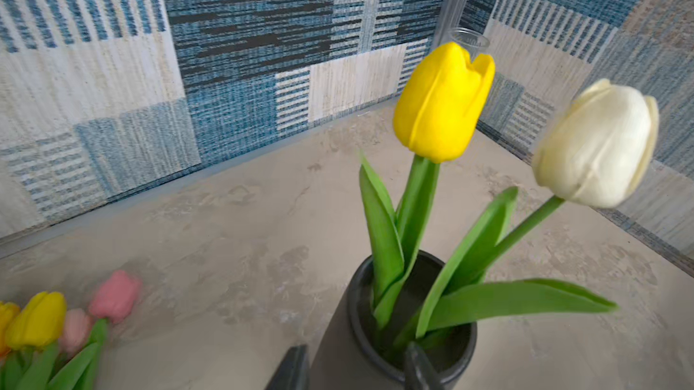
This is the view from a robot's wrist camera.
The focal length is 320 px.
What depth direction, closer to the camera or farther from it, takes the pink tulip seen at (119, 291) to the yellow tulip seen at (443, 99)?
a) closer
b) farther
a
choose one, left or right: which side of the yellow tulip seen at (443, 99) is the pink tulip seen at (119, 291) on in the picture?
a) left
b) right
a
Is the yellow tulip seen at (443, 99) skinnier than 5 centimeters?
a) No
b) Yes
b
quick one: in the image, would the yellow tulip seen at (443, 99) go down or up to get to the pink tulip seen at (119, 291)?
a) down
b) up
a
